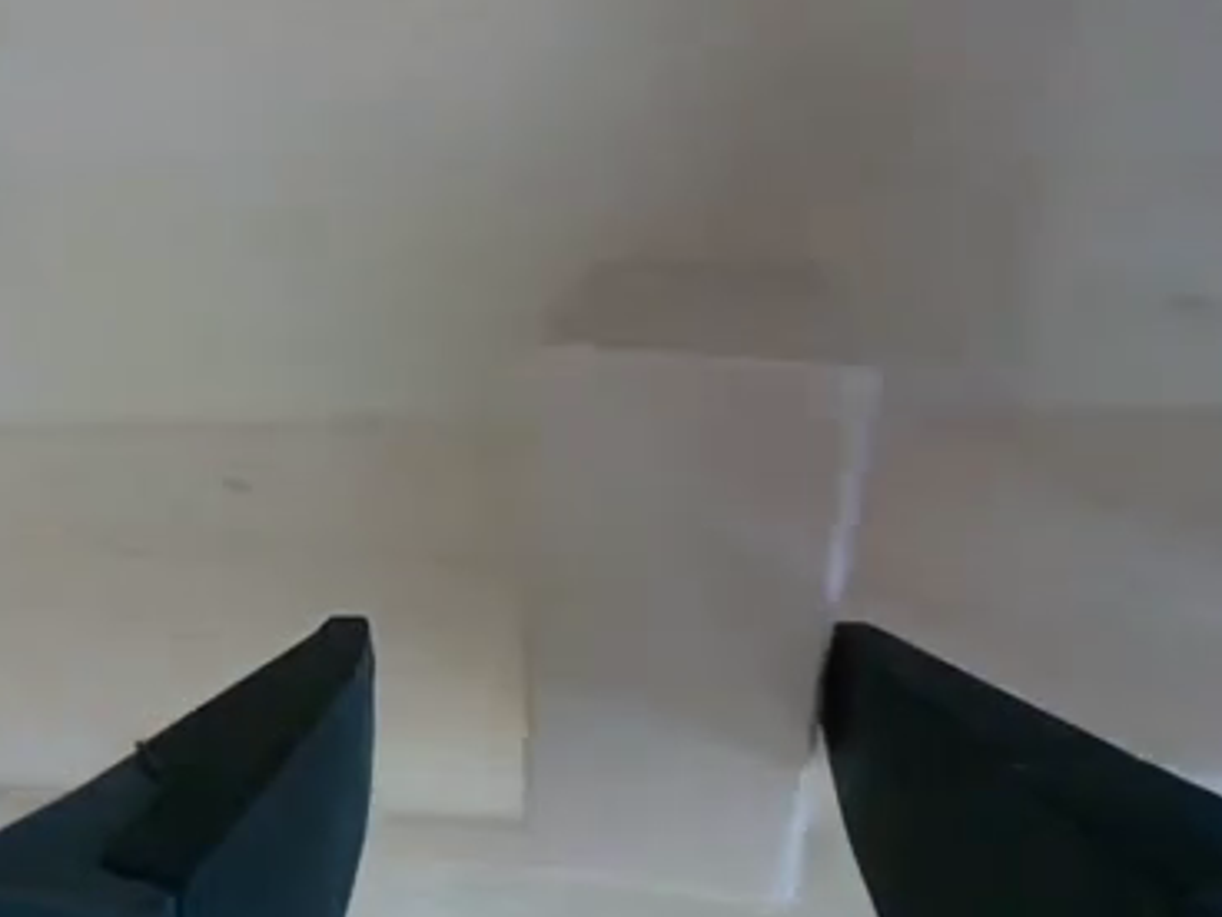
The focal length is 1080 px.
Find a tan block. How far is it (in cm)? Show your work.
Position in the image: (682, 606)
Opposite edges: (529, 606), (823, 635)
Span in pixels = √((823 − 529)² + (635 − 606)²) = 295 px
Real span ≈ 2.9 cm
Depth = focal length × real span ÷ span in pixels = 1080 × 2.9 ÷ 295 = 10.6 cm
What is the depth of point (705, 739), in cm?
11.0
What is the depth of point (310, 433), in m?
0.140
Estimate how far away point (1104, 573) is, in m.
0.123
